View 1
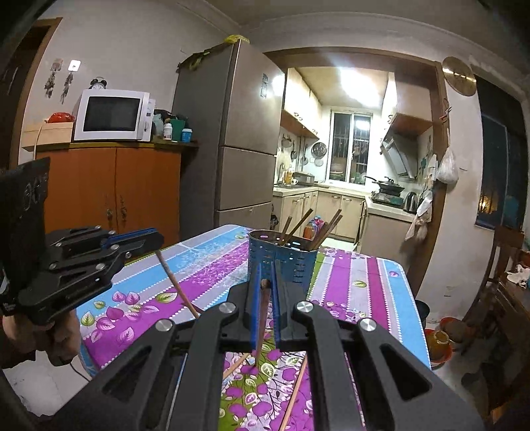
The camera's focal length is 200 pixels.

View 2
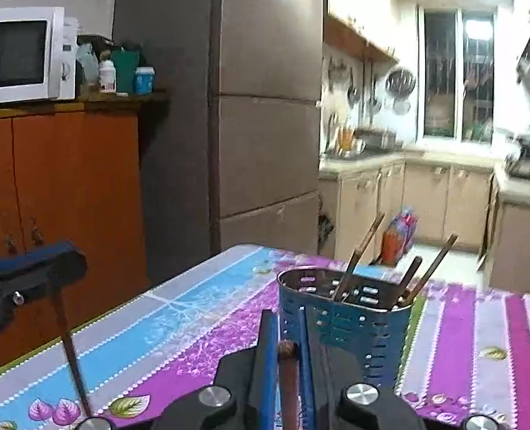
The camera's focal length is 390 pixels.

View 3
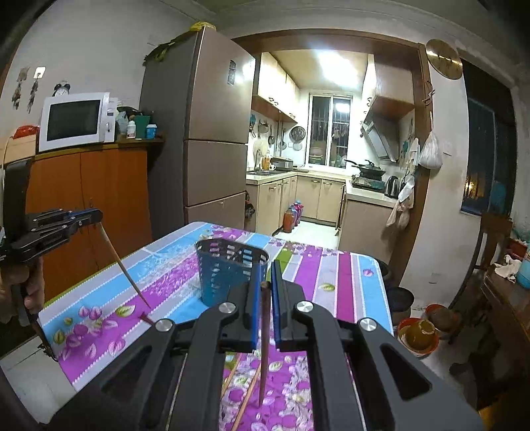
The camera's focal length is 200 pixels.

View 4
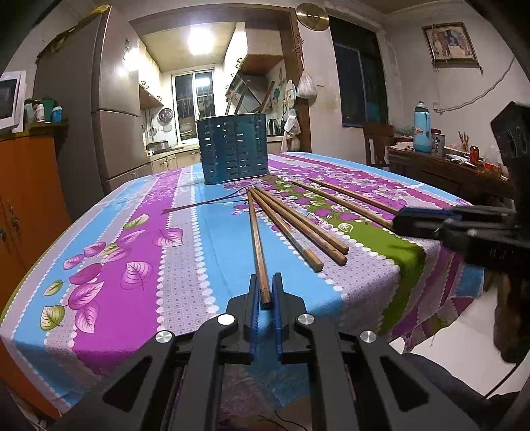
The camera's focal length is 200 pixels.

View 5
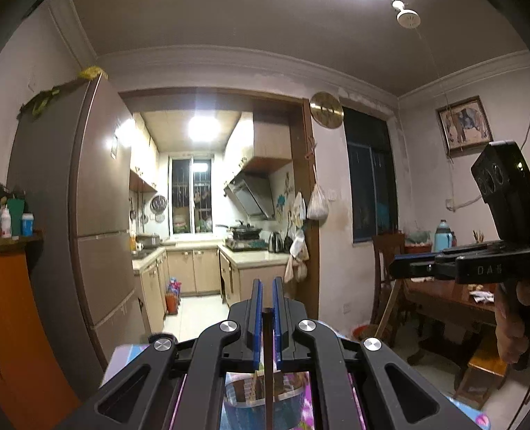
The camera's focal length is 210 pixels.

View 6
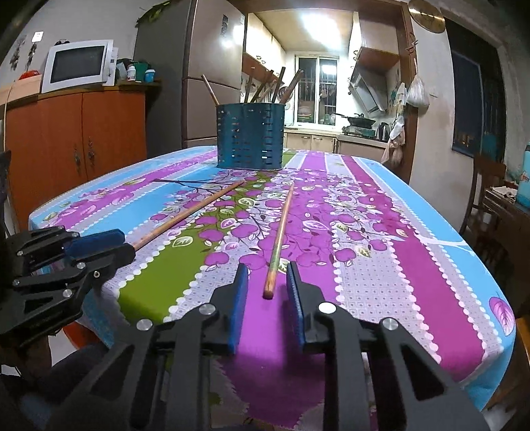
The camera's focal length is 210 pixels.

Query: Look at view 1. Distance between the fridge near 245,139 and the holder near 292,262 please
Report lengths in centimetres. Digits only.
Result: 93.4
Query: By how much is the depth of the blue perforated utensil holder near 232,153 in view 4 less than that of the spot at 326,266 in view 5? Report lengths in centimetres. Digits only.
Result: 120.8
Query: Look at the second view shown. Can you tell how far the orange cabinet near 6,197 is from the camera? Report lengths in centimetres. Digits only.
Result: 77.8
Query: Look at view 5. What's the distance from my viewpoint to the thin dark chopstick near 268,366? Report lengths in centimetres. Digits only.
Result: 10.6
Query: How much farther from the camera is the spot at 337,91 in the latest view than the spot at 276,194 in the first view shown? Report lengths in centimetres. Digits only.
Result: 107.8
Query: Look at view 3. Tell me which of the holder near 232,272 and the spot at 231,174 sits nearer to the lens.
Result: holder near 232,272
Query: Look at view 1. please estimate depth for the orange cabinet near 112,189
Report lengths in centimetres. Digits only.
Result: 73.1
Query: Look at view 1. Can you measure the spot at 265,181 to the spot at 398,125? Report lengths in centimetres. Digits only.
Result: 152.4
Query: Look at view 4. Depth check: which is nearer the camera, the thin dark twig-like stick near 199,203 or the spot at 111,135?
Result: thin dark twig-like stick near 199,203
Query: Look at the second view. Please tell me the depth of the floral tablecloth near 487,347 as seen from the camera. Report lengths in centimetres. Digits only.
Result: 47.9
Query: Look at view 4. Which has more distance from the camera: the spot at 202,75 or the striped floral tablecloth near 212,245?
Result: spot at 202,75
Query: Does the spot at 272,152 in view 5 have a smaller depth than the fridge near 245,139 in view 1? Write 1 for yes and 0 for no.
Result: 0
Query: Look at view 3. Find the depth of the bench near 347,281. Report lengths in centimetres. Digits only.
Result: 52.4
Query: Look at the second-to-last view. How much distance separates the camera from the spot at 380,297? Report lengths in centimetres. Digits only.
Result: 173.3
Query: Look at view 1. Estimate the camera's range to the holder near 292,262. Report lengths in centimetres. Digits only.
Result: 38.5
